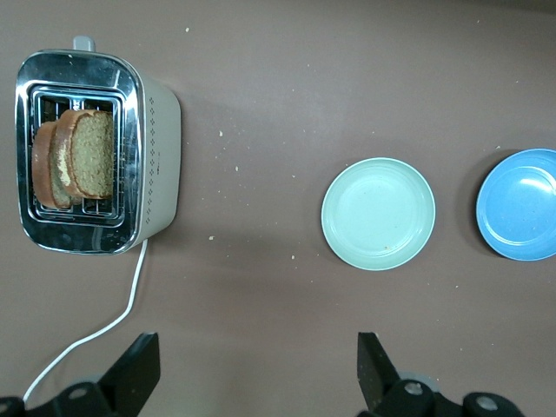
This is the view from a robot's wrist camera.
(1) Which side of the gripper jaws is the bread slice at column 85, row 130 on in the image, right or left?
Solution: Left.
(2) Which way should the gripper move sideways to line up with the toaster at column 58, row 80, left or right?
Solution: Left.
